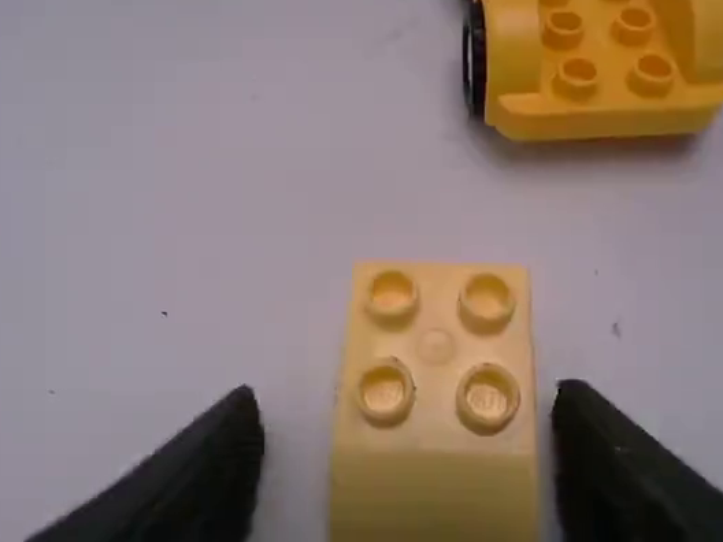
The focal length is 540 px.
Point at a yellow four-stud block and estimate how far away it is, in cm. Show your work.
Pixel: (437, 472)
Edges: (336, 401), (534, 401)
Size in pixels = 534 - 336 = 198 px
Actual size: about 3.1 cm
Distance = focal length * actual size / size in pixels = 540 * 3.1 / 198 = 8.5 cm
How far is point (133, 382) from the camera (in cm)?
10.9
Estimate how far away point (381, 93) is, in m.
0.147
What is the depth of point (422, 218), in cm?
12.6
